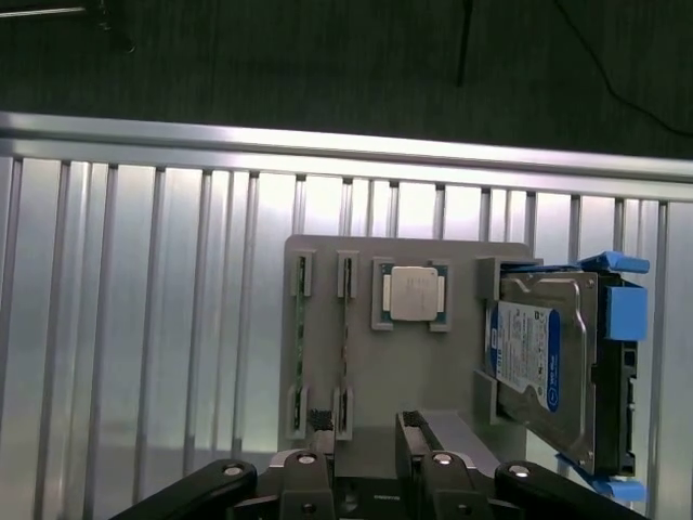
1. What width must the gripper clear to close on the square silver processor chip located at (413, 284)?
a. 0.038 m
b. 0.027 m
a
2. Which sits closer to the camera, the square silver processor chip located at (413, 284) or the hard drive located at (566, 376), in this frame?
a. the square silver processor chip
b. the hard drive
b
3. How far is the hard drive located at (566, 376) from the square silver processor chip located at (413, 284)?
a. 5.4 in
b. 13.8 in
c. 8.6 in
a
